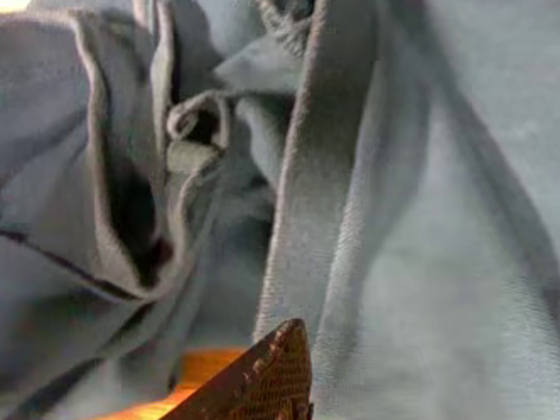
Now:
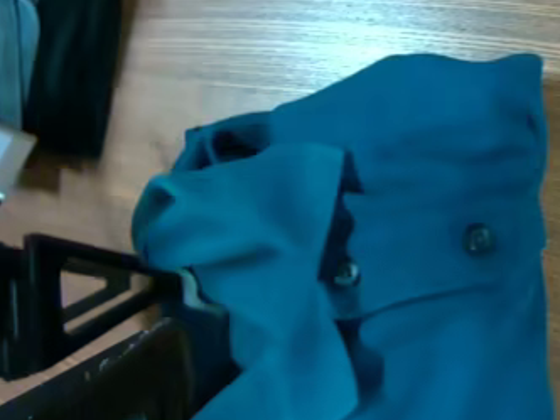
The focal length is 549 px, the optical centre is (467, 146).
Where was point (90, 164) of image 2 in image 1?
out of view
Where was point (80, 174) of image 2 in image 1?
out of view
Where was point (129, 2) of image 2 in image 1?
out of view
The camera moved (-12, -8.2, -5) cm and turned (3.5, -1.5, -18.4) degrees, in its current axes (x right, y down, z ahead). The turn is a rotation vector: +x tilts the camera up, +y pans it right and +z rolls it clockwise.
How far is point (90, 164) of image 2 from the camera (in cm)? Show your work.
In image 1: out of view, so can't triangulate
Depth by eye ≈ 42.8 cm
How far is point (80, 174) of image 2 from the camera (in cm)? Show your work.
In image 1: out of view, so can't triangulate
Depth by eye ≈ 43.2 cm
